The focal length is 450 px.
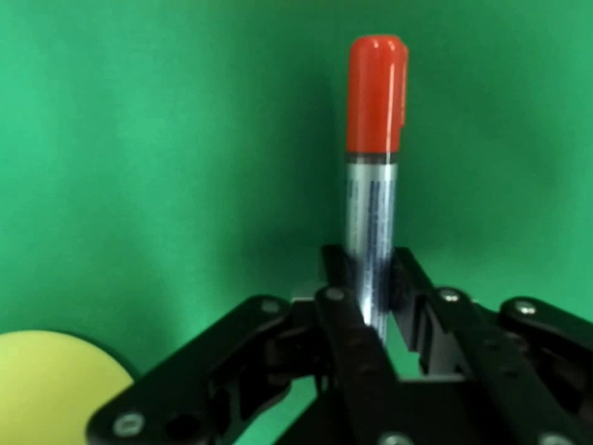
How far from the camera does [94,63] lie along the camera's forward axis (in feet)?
0.53

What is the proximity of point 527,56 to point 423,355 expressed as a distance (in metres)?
0.12

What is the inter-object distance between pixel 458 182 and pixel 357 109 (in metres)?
0.06

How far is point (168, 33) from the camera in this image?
16.3 cm

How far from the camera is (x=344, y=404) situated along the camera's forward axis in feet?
0.26

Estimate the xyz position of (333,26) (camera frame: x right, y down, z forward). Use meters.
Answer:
(0.013, -0.072, 0.167)

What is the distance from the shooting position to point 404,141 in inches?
6.93

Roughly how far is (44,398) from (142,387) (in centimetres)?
6.5

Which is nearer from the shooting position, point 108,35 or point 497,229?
point 108,35

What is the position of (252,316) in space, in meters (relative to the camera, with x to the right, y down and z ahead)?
(-0.011, 0.024, 0.115)

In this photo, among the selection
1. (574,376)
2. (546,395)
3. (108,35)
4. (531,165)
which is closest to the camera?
(546,395)

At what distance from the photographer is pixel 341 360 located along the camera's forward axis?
0.09 meters

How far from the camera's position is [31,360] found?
148 millimetres

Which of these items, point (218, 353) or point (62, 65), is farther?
point (62, 65)

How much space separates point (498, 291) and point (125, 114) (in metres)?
0.16

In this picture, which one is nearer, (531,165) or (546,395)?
(546,395)

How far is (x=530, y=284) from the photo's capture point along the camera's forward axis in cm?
19.1

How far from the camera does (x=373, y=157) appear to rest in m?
0.15

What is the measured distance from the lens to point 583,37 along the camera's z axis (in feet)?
0.58

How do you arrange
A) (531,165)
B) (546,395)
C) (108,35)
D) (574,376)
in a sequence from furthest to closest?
(531,165) → (108,35) → (574,376) → (546,395)

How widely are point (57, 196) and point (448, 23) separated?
0.525 feet

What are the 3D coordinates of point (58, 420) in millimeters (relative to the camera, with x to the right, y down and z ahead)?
(-69, 57, 129)

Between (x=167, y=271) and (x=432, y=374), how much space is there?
105 mm
